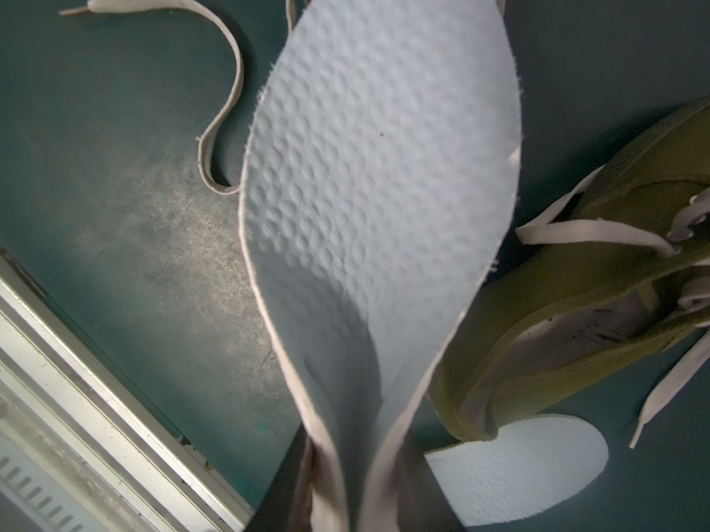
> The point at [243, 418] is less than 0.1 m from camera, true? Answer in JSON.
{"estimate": false}
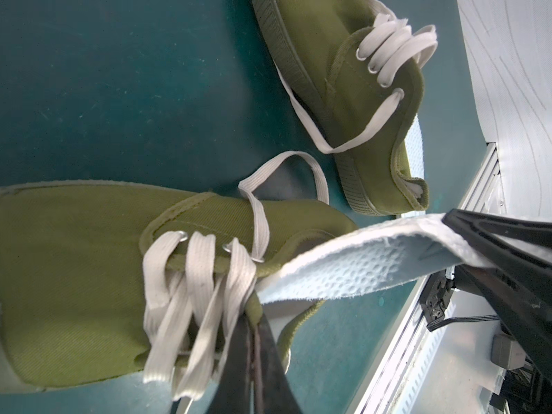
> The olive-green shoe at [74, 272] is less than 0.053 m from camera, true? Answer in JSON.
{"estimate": false}
